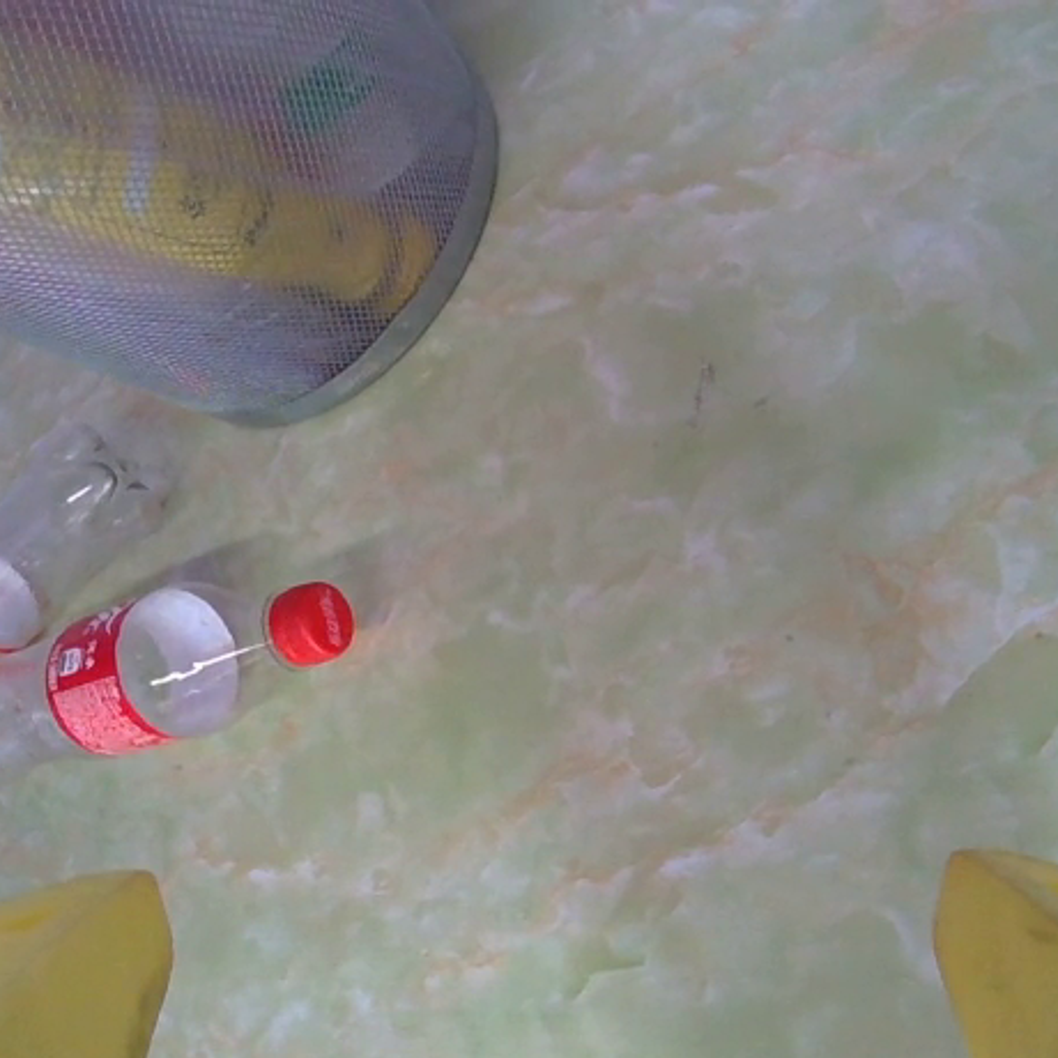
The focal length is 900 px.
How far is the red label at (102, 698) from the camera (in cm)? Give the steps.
Real span ≈ 5.6 cm
Endpoints: (79, 621), (120, 753)
Apparent span = √((120 − 79)² + (753 − 621)²) = 138 px
Depth = focal length × real span ÷ apparent span = 900 × 5.6 ÷ 138 = 36.5 cm
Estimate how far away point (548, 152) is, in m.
0.385
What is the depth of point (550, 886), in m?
0.295
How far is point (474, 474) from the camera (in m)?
0.357
